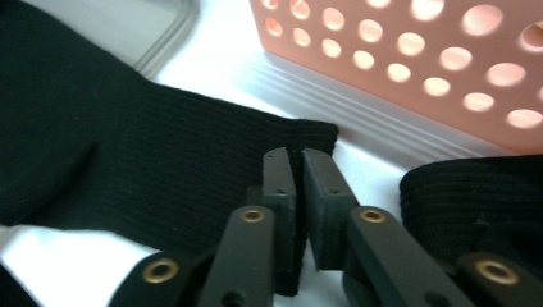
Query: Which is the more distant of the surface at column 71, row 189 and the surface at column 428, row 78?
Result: The surface at column 71, row 189.
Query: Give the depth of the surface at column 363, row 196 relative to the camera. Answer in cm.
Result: It's 11.8 cm away.
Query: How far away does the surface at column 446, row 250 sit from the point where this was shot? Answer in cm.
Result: The camera is 8.4 cm from the surface at column 446, row 250.
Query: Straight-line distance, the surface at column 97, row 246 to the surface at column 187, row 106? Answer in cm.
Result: ~7.5 cm
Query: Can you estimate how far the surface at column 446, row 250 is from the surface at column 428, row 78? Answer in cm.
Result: ~6.2 cm
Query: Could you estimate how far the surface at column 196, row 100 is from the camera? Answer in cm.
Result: 13.8 cm or so.
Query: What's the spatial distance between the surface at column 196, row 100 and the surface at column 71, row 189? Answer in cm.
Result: That's roughly 7.4 cm.
